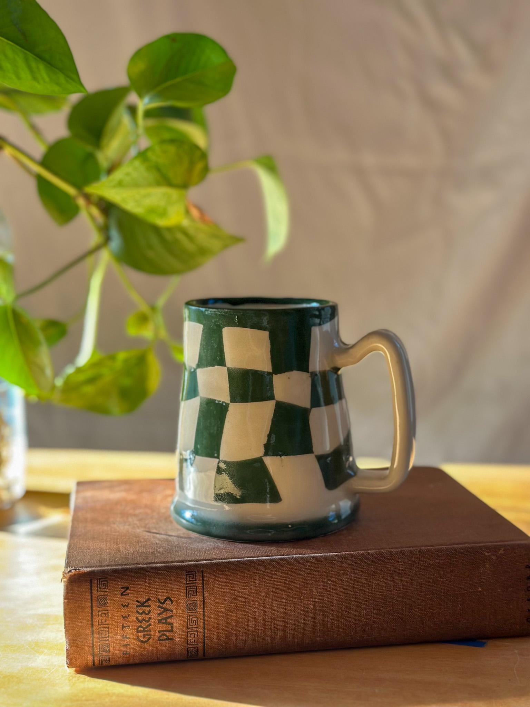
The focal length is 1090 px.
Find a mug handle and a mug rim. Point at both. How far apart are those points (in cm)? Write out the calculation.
Mug handle: pixel (398, 405), depth: about 50.0 cm
Mug rim: pixel (259, 301), depth: about 56.5 cm
Gap across the image: about 8.2 cm
Depth gap = 56.5 - 50.0 = 6.5 cm
Distance = sqrt(gap across the image^2 + depth gap^2) = sqrt(8.2^2 + 6.5^2) = 10.5 cm
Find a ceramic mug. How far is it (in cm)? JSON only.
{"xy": [277, 420], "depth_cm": 49.5}
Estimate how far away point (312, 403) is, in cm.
50.3
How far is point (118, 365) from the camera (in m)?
0.63
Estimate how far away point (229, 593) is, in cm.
47.6
